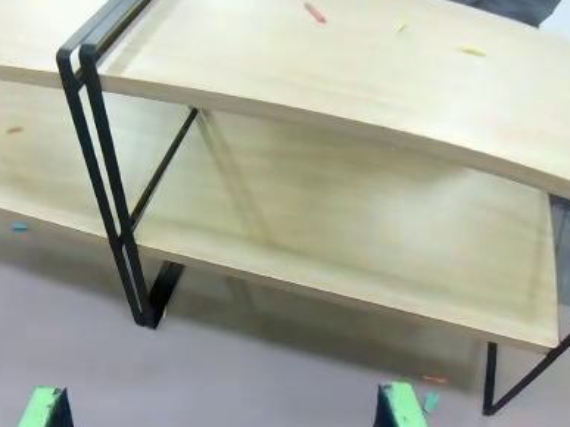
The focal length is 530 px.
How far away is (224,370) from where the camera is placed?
21.85 inches

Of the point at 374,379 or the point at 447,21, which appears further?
the point at 374,379

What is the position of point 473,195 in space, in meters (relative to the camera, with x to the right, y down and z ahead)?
(0.195, -0.021, 0.529)

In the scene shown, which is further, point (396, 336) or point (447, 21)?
point (396, 336)

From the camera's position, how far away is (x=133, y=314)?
21.79 inches

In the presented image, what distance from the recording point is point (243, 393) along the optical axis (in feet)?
1.772

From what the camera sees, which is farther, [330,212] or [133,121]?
[133,121]

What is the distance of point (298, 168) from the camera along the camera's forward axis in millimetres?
531

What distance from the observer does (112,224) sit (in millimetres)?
433

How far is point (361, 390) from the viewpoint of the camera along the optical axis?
0.553 metres

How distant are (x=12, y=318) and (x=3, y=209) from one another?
16.7cm

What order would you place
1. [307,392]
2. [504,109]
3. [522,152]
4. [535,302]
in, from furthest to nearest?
[307,392]
[535,302]
[504,109]
[522,152]

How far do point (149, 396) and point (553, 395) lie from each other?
18.60 inches

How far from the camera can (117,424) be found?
0.504m

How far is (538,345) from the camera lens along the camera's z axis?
424 mm

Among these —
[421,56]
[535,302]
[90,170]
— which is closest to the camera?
[421,56]

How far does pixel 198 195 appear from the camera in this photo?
1.640 ft

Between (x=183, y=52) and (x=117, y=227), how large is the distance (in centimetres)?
17.7

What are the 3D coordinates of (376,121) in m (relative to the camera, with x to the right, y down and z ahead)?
(0.054, -0.054, 0.306)

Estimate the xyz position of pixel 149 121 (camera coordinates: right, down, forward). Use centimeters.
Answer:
(-14.6, -10.3, 56.6)

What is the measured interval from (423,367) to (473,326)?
6.52 inches

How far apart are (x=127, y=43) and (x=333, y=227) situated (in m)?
0.244

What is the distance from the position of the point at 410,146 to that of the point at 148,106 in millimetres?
366
